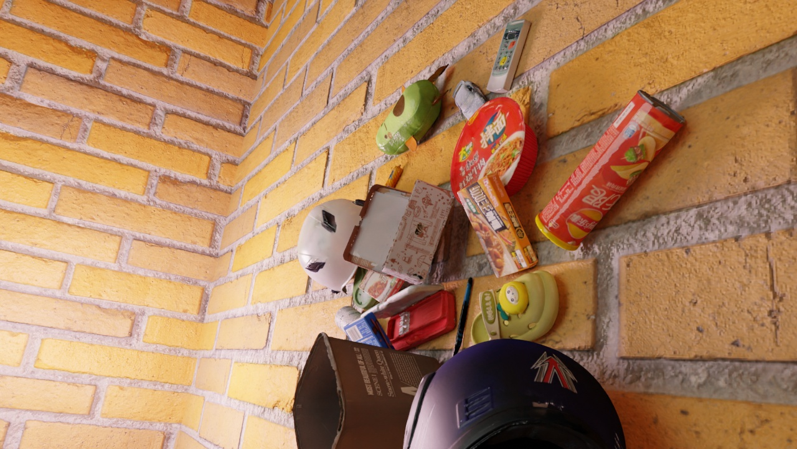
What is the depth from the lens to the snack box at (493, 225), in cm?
89.1
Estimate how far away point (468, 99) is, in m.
1.094
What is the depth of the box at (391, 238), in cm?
110.8
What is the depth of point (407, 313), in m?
1.020
